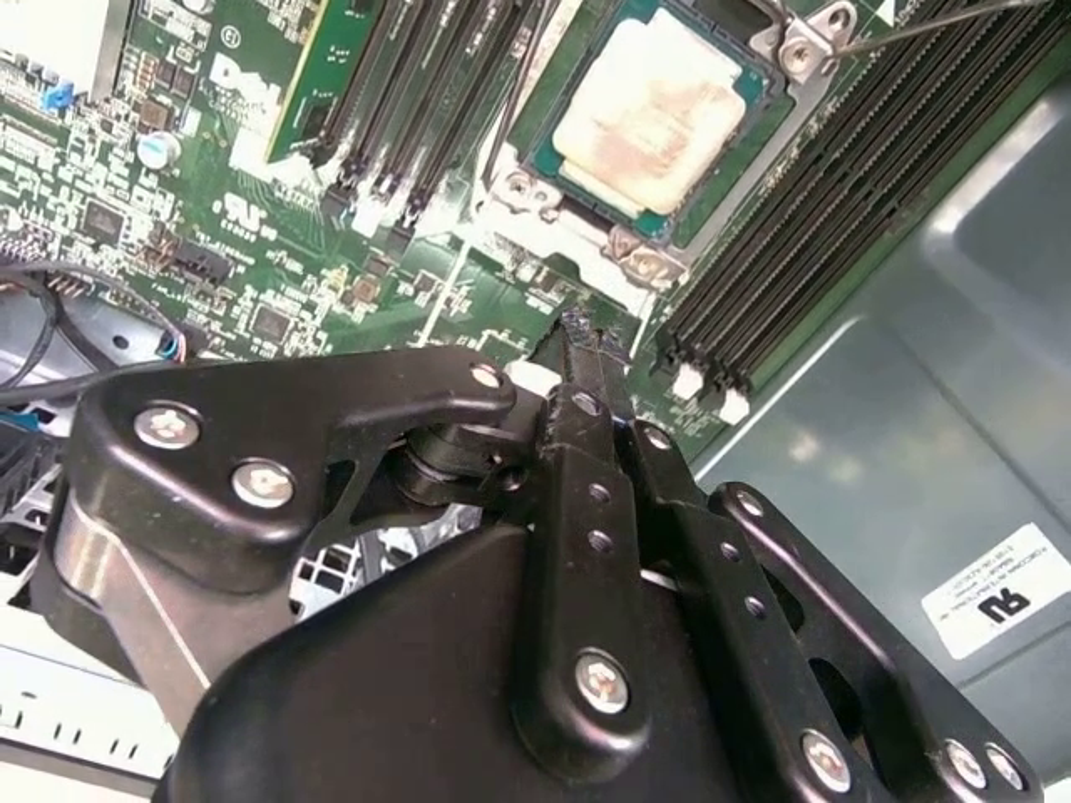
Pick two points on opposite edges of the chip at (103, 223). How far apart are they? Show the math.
Actual size ≈ 1.2 cm
Opposite edges: (82, 216), (121, 230)
Size in pixels = √((121 − 82)² + (230 − 216)²) = 41 px
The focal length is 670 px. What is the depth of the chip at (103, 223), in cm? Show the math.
Depth = focal length × actual size ÷ size in pixels = 670 × 1.2 ÷ 41 = 19.6 cm
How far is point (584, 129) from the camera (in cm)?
18.4
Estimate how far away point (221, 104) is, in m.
0.189
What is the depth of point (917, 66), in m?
0.180
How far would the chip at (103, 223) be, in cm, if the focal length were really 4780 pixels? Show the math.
Depth = focal length × actual size ÷ size in pixels = 4780 × 1.2 ÷ 41 = 139.9 cm
